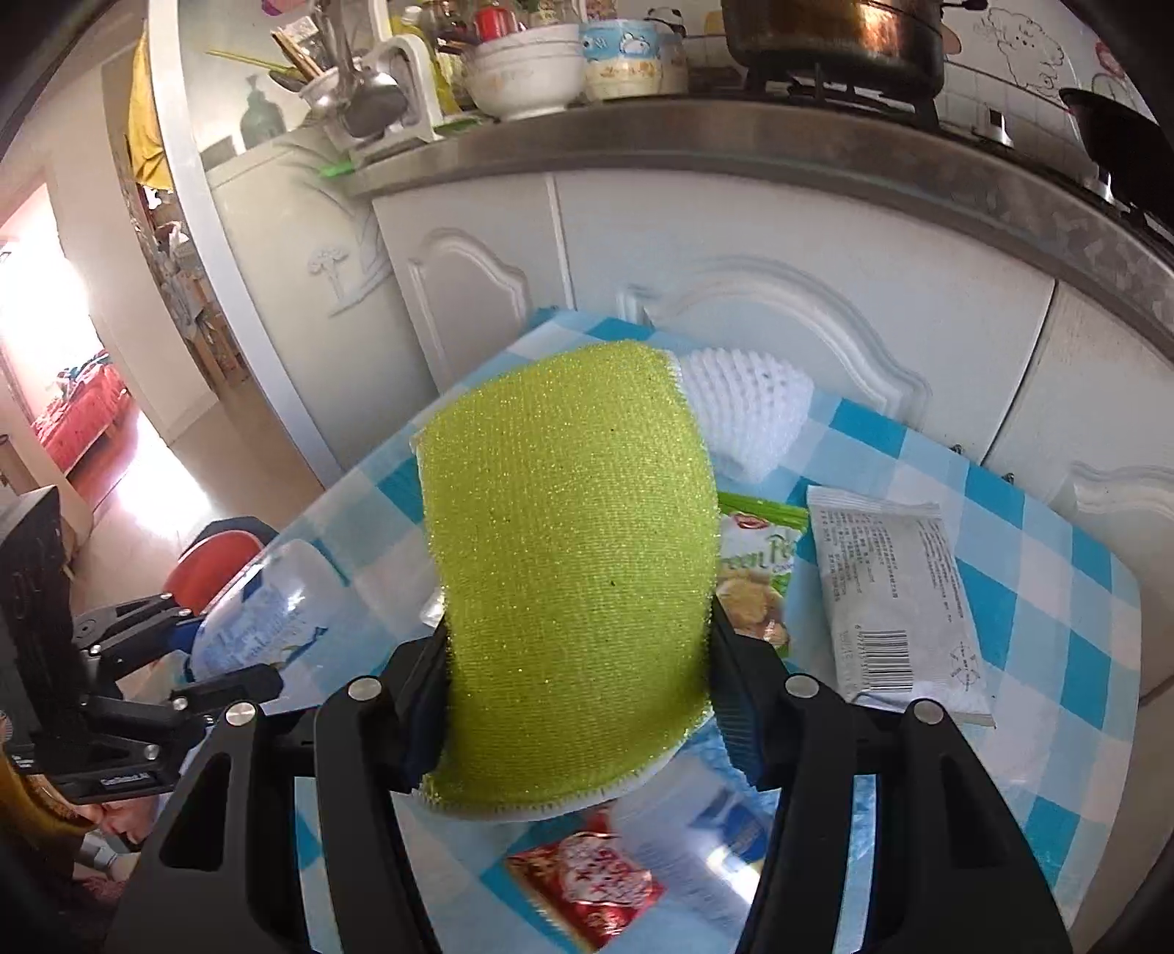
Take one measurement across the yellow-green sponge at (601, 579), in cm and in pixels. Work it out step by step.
True size ~ 6.1 cm
Opposite edges: (440, 581), (716, 578)
Size in the image = sqrt((716 - 440)**2 + (581 - 578)**2) = 276 px
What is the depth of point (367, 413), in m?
0.818
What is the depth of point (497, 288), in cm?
50.4
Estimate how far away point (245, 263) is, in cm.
49.8
